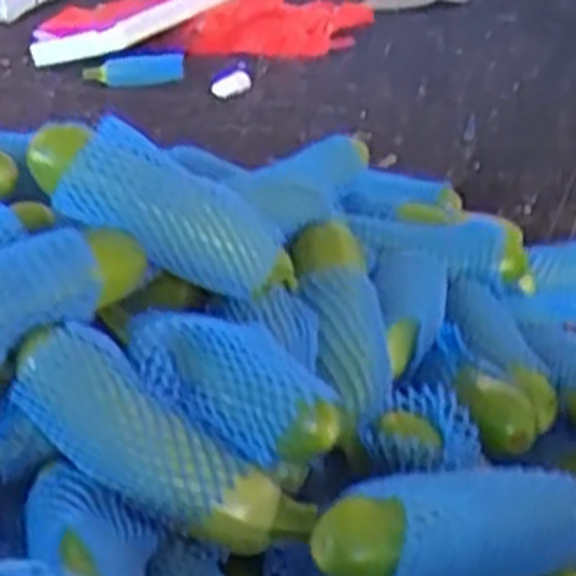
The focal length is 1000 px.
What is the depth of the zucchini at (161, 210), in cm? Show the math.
Edges: (27, 146), (296, 281)
Real size ≈ 21.6 cm
Size in pixels = √((296 - 27)² + (281 - 146)²) = 301 px
Distance = focal length × real size / size in pixels = 1000 × 21.6 / 301 = 71.8 cm
